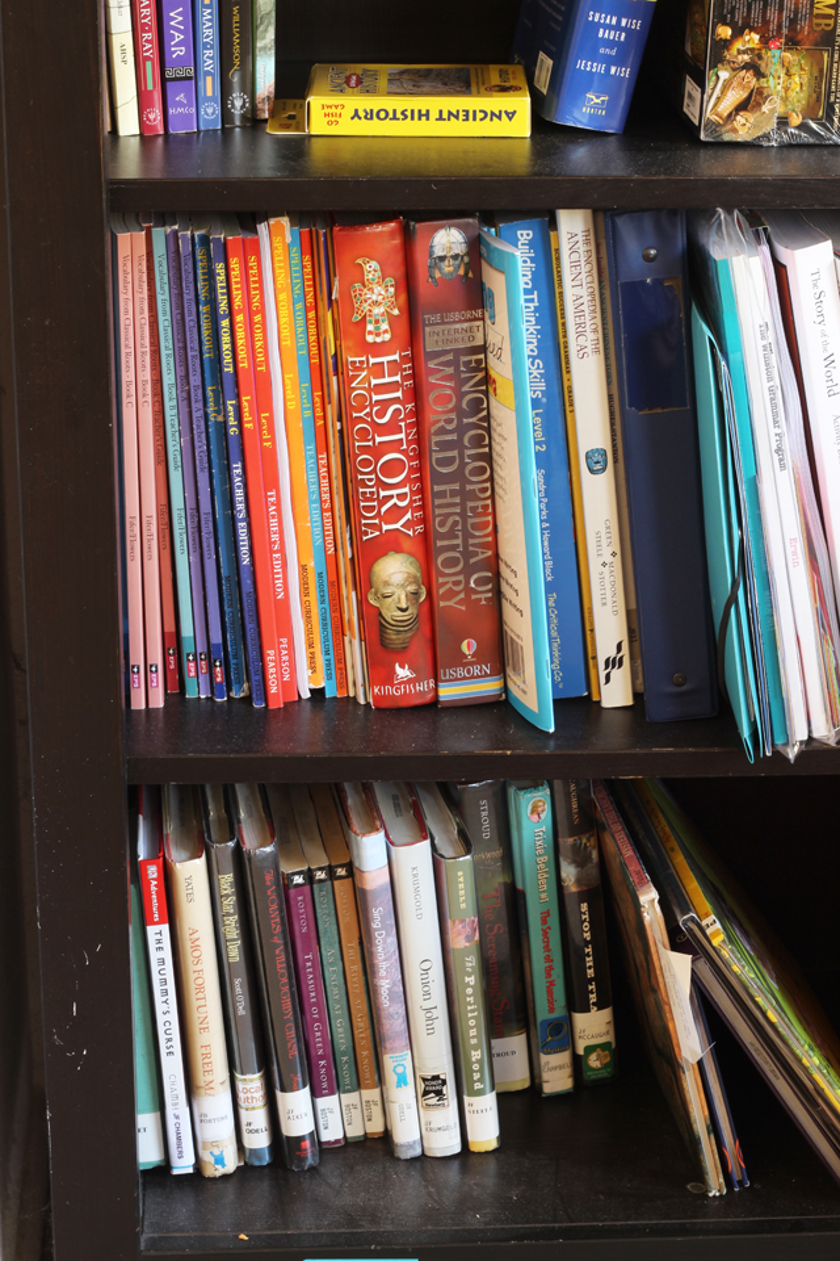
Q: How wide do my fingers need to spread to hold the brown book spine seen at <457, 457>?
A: 3.9 cm
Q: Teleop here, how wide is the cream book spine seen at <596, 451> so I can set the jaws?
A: 1.8 cm
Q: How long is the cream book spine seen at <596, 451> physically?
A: 28.4 cm
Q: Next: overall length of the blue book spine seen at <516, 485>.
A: 27.8 cm
